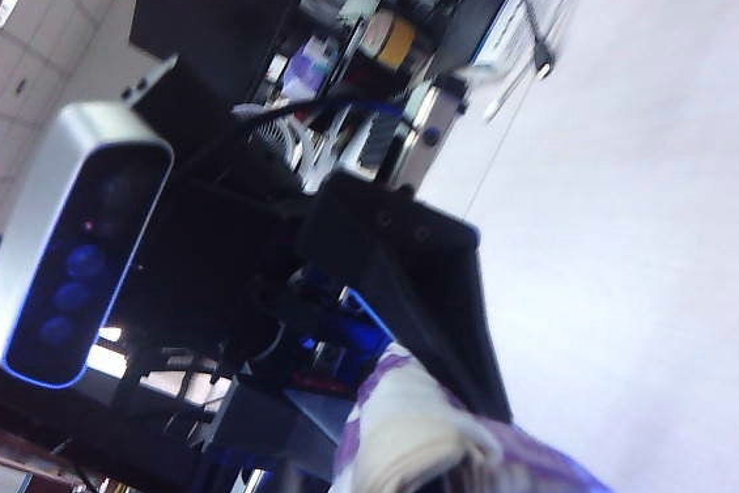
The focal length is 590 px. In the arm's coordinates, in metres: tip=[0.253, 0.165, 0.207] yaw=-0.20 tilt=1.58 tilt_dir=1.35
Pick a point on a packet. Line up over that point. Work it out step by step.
Packet: pixel (427, 457)
Where the gripper would land: below the picture
Offset right in the picture ≈ 0.012 m
Offset up in the picture ≈ -0.005 m (as if seen from straight overhead; perspective puts the point's pixel above the landing spot)
Picture right, in the arm's axes = (cos(yaw), sin(yaw)) = (cos(-0.20), sin(-0.20)) = (0.980, -0.199)
Picture up, in the arm's axes = (-sin(yaw), cos(yaw)) = (0.199, 0.980)
Move = offset right × picture right + offset up × picture up = 0.012 × (0.980, -0.199) + (-0.005) × (0.199, 0.980) = (0.011, -0.007) m
New position = tip + move = (0.253, 0.165) + (0.011, -0.007) = (0.264, 0.158) m
Length of the move = √(0.011² + (-0.007)²) = 0.013 m
Lined up before moving (within 0.02 m)? 0.013 < 0.02, so yes
